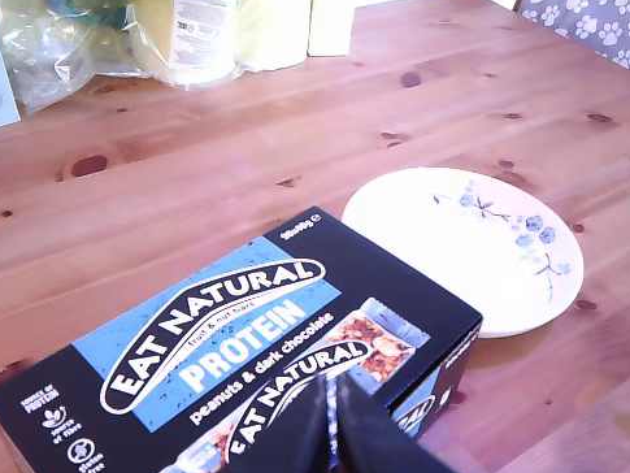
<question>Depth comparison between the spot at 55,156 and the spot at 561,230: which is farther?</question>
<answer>The spot at 55,156, by depth.</answer>
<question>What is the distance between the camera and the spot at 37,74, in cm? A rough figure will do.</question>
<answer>It's about 62 centimeters away.</answer>
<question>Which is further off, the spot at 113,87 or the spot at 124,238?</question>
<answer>I'd go with the spot at 113,87.</answer>
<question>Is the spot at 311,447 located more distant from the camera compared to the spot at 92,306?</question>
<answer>no</answer>
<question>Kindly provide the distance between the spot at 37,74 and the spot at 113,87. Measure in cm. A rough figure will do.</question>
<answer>Approximately 8 centimeters.</answer>
